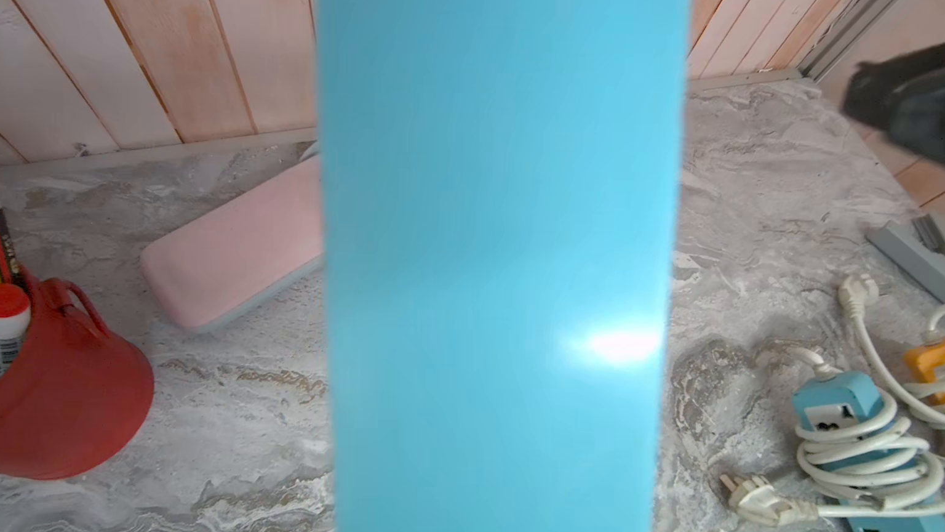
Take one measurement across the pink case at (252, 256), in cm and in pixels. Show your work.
True size: about 7.5 cm
Opposite edges: (224, 204), (273, 294)
Apparent size = sqrt((273 - 224)^2 + (294 - 204)^2) = 102 px
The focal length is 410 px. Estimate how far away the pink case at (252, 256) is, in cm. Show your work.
Distance = focal length * true size / apparent size = 410 * 7.5 / 102 = 30.1 cm
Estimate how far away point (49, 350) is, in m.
0.201
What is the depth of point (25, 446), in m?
0.208
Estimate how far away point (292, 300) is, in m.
0.329
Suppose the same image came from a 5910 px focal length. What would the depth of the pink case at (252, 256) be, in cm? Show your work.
Distance = focal length * true size / apparent size = 5910 * 7.5 / 102 = 434.6 cm
